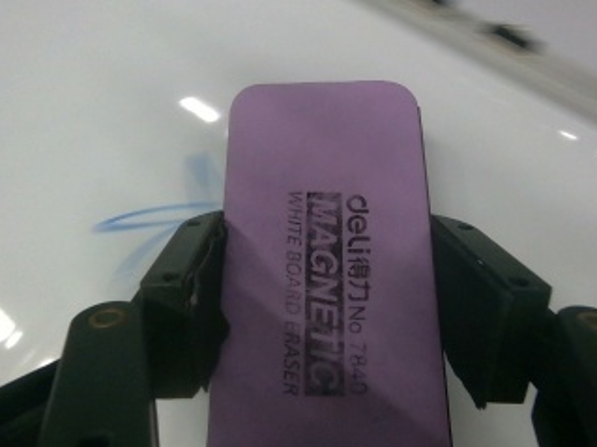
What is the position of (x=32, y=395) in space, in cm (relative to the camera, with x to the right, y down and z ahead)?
(-4.1, 2.6, 6.0)

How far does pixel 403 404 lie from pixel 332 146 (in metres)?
0.06

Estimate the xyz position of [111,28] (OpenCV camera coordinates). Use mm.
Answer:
(-71, -74, 151)

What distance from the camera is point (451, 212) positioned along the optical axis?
0.13 meters

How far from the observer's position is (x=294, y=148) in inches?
3.60

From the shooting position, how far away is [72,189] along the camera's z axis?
0.430 ft

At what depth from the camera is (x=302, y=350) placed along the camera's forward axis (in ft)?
0.27

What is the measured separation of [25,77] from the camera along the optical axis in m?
0.14

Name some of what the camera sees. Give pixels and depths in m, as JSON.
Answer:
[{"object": "purple eraser", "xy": [328, 244], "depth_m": 0.086}]

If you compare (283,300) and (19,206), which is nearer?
(283,300)

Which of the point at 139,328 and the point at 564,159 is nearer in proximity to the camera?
the point at 139,328

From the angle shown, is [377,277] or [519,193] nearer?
[377,277]

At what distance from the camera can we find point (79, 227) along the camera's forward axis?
0.417ft

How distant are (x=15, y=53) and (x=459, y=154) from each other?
16.5cm

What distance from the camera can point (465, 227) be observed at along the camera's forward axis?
0.290ft

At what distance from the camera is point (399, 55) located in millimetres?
149

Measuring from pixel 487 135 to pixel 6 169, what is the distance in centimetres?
16.3
